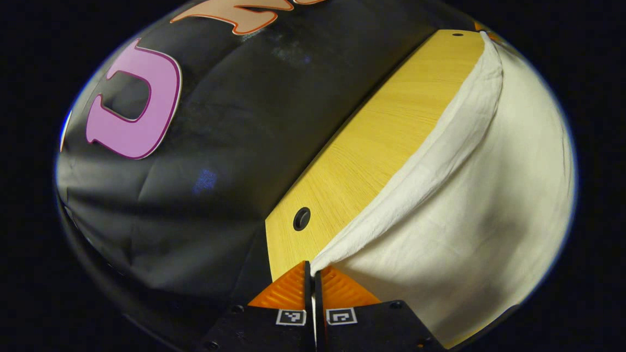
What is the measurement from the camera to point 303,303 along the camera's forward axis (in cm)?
7.0

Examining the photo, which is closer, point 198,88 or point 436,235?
point 436,235

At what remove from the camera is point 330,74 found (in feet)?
1.039

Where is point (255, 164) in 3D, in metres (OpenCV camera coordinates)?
(-0.122, -0.028, 0.359)

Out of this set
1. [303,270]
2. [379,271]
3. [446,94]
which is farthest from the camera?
[446,94]

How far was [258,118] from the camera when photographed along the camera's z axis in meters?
0.314

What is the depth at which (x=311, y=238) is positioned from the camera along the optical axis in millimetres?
281

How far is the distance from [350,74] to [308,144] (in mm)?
215

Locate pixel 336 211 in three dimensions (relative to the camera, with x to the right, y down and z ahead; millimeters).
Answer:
(38, 64, 273)

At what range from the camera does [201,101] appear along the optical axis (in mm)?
249

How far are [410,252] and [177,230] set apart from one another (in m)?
0.476

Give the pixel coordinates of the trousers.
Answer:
[473,204]

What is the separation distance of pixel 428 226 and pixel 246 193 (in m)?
0.359

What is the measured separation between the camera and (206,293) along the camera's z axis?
1.217ft

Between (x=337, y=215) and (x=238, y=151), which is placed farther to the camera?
(x=238, y=151)

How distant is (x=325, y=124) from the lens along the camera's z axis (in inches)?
14.85

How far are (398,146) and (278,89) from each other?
0.246 metres

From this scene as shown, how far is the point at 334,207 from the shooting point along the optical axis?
0.283 metres
